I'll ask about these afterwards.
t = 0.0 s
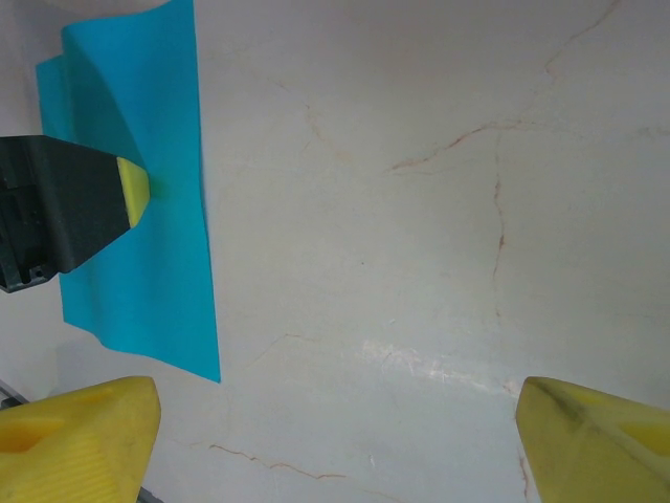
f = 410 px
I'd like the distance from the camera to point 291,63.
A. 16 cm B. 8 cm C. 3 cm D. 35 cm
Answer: A. 16 cm
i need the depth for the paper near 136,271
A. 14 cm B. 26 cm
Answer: B. 26 cm
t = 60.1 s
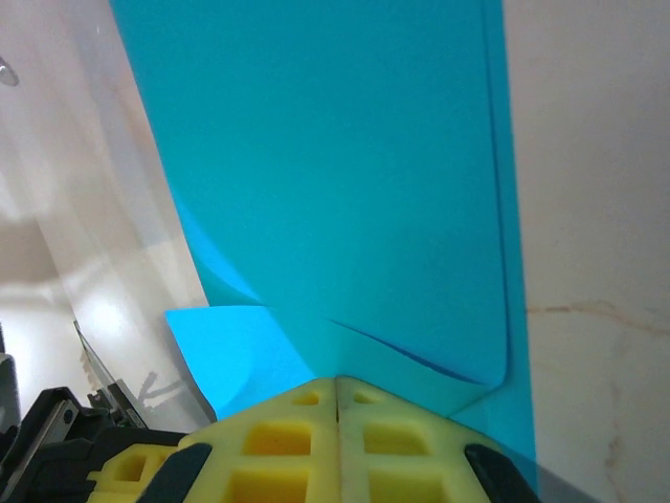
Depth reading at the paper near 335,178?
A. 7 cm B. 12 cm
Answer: A. 7 cm
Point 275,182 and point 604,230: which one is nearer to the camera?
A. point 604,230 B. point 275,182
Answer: A. point 604,230
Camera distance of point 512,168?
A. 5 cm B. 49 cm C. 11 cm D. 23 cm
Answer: A. 5 cm
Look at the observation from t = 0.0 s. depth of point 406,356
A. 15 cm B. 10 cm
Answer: A. 15 cm
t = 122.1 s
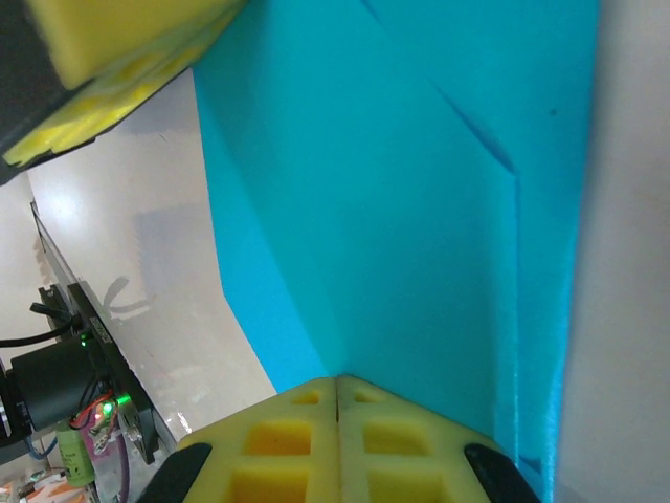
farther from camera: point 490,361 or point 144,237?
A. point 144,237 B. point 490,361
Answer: A. point 144,237
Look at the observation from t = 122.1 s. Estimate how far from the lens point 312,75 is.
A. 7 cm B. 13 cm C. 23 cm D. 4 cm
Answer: A. 7 cm
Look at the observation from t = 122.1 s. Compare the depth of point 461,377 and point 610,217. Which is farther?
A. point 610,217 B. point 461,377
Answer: B. point 461,377
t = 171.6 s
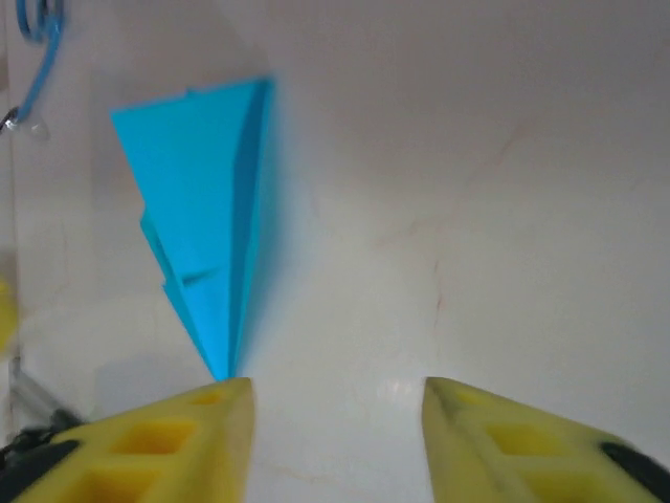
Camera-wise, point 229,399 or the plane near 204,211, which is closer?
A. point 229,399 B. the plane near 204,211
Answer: A. point 229,399
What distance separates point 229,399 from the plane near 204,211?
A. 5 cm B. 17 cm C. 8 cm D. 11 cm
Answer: B. 17 cm
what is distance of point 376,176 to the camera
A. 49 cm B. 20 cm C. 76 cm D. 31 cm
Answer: B. 20 cm
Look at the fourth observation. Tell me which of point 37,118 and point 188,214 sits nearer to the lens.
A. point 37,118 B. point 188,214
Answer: B. point 188,214
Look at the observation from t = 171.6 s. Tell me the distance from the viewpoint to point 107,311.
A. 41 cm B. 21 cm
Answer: A. 41 cm
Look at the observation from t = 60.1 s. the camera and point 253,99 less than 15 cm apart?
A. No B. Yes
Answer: B. Yes
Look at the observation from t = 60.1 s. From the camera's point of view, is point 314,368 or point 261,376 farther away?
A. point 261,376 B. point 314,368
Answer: A. point 261,376
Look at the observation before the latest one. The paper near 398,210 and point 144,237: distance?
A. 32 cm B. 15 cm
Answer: B. 15 cm
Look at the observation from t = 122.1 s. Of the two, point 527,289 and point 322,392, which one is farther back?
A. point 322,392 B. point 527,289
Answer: A. point 322,392
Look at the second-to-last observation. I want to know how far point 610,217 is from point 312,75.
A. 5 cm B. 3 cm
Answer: A. 5 cm
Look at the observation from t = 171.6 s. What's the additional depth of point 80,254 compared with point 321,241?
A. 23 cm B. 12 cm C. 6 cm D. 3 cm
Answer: A. 23 cm
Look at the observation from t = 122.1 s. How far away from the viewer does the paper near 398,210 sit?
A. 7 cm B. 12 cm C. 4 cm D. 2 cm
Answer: A. 7 cm
